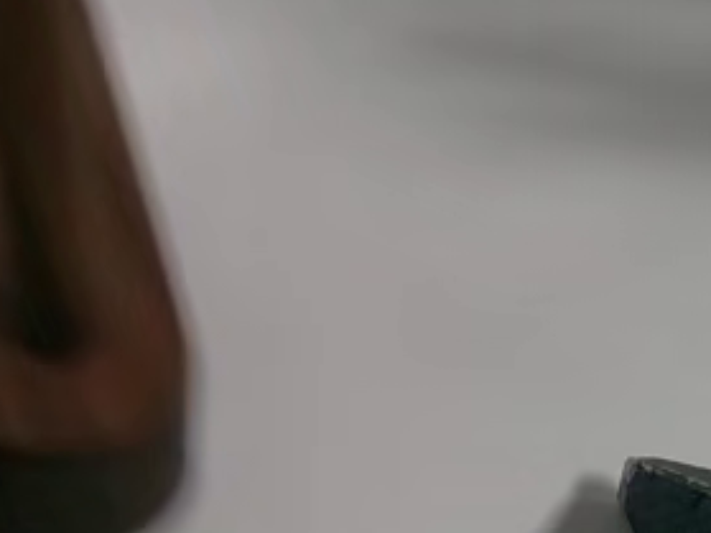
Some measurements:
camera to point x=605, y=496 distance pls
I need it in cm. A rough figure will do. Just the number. 11
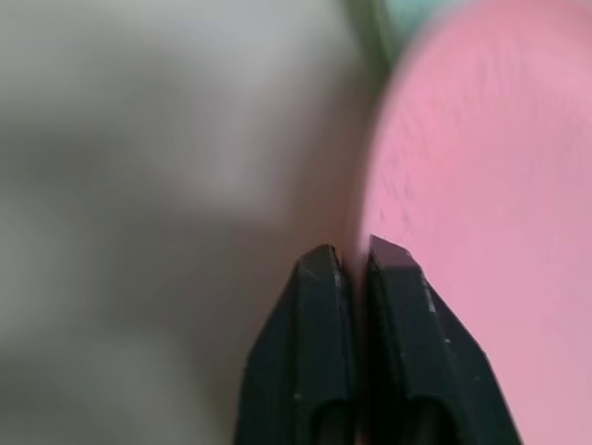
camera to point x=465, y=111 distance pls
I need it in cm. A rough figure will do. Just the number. 14
